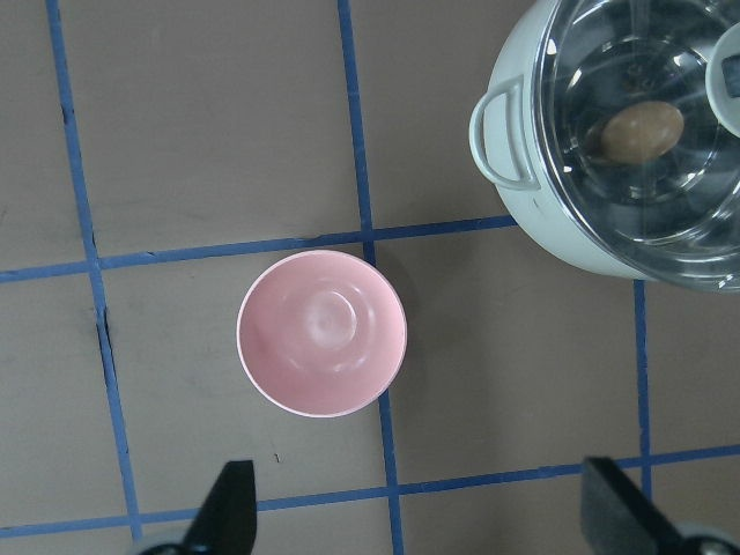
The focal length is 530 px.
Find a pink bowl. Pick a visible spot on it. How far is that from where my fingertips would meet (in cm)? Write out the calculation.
Where the fingertips would meet: pixel (414, 471), depth ≈ 16.0 cm
Pink bowl: pixel (322, 320), depth ≈ 46.5 cm
Ahead = object depth - fingertip depth = 46.5 - 16.0 = 30.5 cm
Right of the fingertips ≈ -5.8 cm
Down from the fingertips ≈ -2.0 cm
Straight-line distance = √(ahead² + right² + down²) = √(30.5² + (-5.8)² + (-2.0)²) = 31.1 cm
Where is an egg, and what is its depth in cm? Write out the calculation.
Pixel: (645, 130)
Edge pixels: (631, 107), (652, 159)
Apparent size = √((652 - 631)² + (159 - 107)²) = 56 px
True size ≈ 4.2 cm
Distance from the camera = focal length × true size / apparent size = 530 × 4.2 / 56 = 39.8 cm
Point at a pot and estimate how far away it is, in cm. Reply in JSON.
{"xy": [605, 124], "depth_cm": 41.3}
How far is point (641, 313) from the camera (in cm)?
48.3
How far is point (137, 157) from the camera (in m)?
0.45
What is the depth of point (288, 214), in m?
0.46
